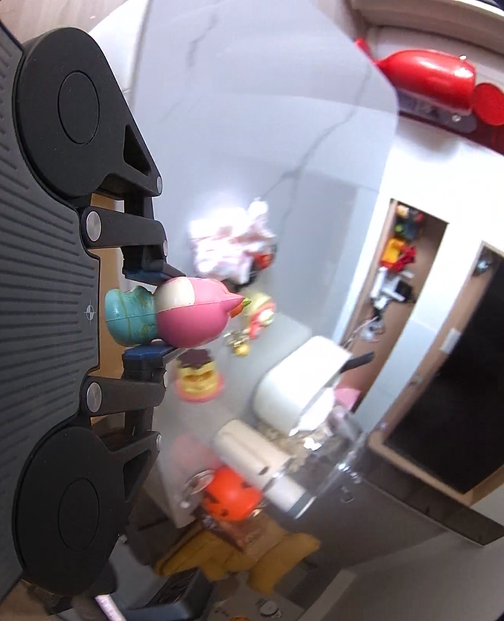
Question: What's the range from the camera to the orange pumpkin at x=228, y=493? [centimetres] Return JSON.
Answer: {"answer_cm": 55.4}

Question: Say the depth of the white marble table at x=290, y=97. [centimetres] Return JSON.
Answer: {"answer_cm": 23.8}

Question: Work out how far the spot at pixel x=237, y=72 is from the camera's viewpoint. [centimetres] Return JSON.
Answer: {"answer_cm": 18.0}

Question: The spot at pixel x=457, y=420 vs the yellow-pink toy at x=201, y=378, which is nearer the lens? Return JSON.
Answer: {"answer": "yellow-pink toy at x=201, y=378"}

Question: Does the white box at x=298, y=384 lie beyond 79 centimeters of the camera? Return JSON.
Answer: {"answer": false}

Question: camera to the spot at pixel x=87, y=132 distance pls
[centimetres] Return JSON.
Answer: {"answer_cm": 5.1}

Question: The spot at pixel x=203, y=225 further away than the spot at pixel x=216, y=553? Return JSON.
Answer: {"answer": false}

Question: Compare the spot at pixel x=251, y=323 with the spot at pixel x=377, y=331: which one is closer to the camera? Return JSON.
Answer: {"answer": "spot at pixel x=251, y=323"}

